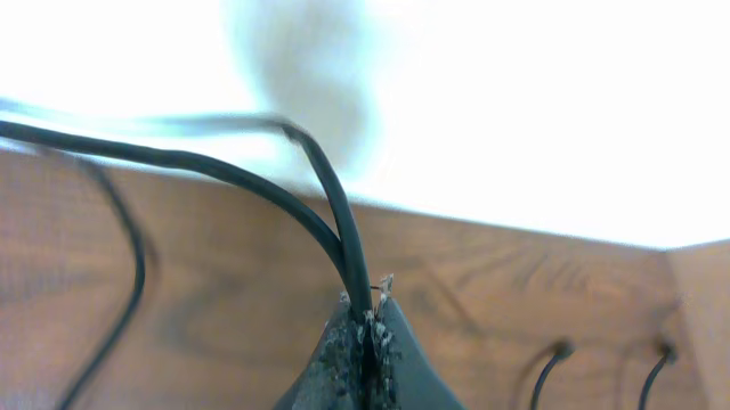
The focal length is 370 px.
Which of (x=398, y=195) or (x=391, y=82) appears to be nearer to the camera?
(x=391, y=82)

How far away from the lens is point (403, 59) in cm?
13.8

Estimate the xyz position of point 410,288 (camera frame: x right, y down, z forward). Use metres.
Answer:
(0.038, 0.067, 0.289)

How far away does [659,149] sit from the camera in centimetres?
21.4

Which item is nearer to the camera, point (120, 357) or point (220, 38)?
point (220, 38)

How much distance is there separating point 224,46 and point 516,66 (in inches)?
4.29

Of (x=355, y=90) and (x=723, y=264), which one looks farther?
(x=723, y=264)

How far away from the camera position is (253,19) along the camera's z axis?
0.119 metres

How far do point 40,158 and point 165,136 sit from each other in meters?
0.080

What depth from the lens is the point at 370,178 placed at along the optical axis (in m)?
0.245

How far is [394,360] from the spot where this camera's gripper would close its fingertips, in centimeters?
3.3

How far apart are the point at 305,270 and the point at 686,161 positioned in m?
0.254

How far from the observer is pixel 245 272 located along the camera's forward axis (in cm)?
23.7

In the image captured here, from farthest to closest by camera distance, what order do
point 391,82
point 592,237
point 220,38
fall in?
point 592,237 > point 391,82 > point 220,38

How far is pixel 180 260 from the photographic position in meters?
0.222

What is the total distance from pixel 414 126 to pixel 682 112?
12.8 centimetres

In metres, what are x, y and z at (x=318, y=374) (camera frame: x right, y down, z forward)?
(-0.007, 0.028, 0.060)

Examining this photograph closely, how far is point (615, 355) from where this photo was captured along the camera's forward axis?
1.231 feet

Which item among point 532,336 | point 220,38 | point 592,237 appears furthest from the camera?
point 592,237

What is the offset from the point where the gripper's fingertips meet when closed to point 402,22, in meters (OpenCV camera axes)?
(0.013, -0.094, 0.026)

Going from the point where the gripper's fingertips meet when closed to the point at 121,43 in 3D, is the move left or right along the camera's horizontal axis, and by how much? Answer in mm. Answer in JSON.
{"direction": "left", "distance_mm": 84}

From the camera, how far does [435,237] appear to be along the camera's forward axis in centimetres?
31.6

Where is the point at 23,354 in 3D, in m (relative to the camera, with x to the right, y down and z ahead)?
(-0.164, 0.074, 0.178)

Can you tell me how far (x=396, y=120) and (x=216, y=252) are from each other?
0.461 feet

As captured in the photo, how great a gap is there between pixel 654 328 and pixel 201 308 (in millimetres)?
483

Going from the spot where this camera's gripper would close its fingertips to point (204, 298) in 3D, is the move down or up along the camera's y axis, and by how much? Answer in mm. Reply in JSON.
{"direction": "down", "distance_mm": 23}

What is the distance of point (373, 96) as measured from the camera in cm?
15.9
